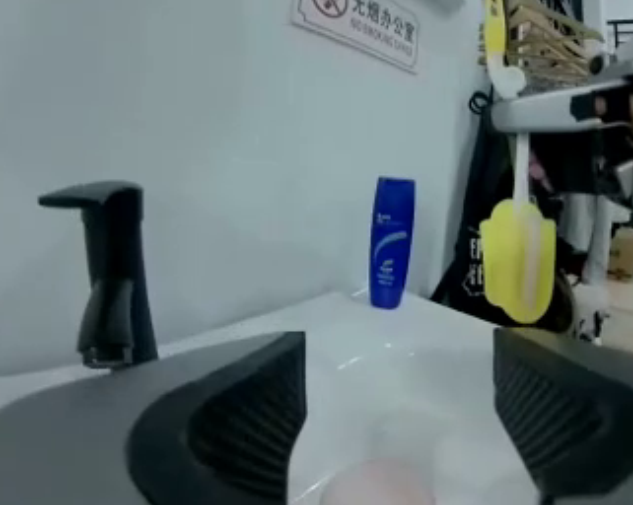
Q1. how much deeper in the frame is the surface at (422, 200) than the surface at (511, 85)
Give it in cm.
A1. 36.5 cm

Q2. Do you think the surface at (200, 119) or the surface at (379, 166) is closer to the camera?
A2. The surface at (200, 119)

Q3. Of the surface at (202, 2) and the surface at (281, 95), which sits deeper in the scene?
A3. The surface at (281, 95)

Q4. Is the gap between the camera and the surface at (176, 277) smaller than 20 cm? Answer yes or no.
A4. No

